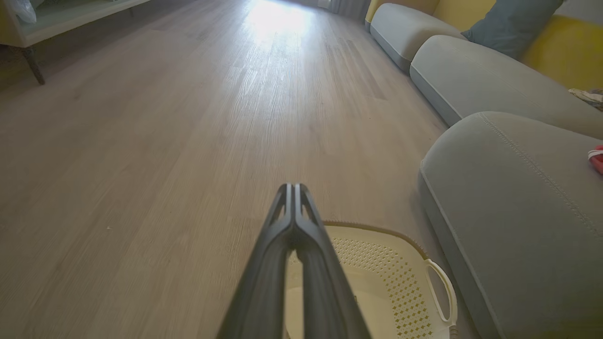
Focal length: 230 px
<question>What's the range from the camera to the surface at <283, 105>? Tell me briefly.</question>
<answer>Measured from the camera, the surface at <283, 105> is 102.8 centimeters away.</answer>
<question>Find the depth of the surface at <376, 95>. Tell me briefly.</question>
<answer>The surface at <376, 95> is at a depth of 133.9 centimeters.</answer>
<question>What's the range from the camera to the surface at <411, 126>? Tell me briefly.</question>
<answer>Measured from the camera, the surface at <411, 126> is 115.9 centimeters away.</answer>
